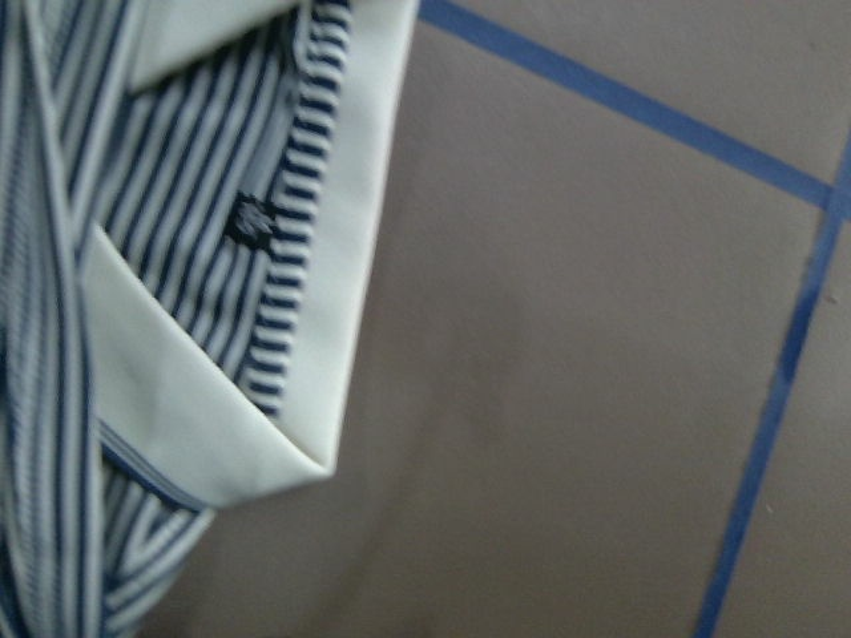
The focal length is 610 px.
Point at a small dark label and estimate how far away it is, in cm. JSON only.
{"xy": [249, 225], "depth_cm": 20.3}
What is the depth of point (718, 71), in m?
0.237
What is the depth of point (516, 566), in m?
0.238
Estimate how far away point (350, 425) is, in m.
0.218
